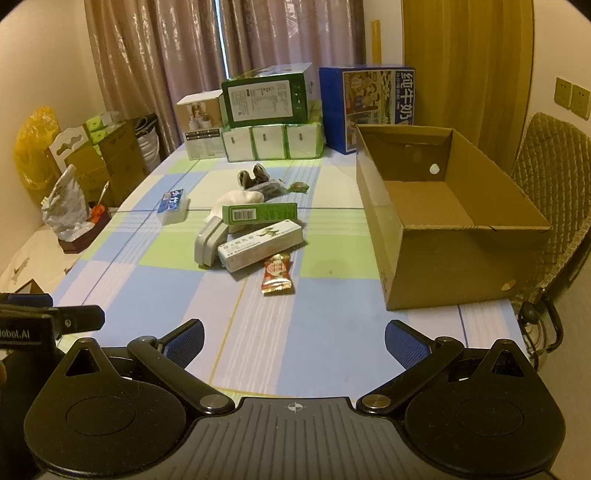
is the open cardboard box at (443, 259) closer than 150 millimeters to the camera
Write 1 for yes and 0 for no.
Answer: 0
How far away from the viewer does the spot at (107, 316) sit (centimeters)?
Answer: 35.9
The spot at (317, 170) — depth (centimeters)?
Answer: 62.1
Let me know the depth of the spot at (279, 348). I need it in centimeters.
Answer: 31.1
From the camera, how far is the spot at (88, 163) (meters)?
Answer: 1.028
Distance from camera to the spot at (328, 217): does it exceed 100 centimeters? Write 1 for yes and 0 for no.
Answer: 0
